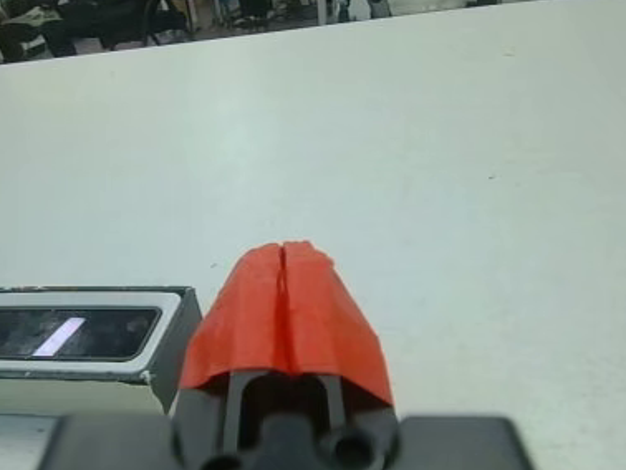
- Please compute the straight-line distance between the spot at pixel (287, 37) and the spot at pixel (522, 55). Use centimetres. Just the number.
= 28.6
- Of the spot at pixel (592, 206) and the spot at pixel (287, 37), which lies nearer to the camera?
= spot at pixel (592, 206)
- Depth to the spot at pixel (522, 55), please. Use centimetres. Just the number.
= 43.8
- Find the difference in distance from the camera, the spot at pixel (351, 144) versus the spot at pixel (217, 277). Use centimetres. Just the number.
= 10.6
